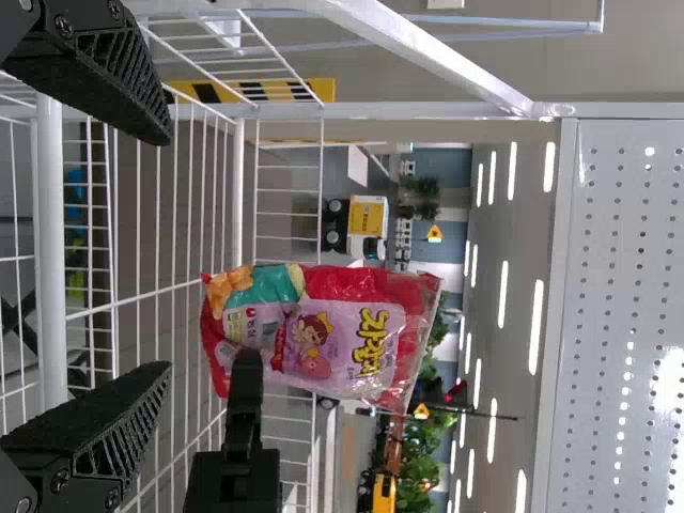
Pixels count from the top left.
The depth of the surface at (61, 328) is 25 cm.
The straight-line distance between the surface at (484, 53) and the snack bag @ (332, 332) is 131 cm.
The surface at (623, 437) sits 43 cm from the camera.
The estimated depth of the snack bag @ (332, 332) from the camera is 36 cm.
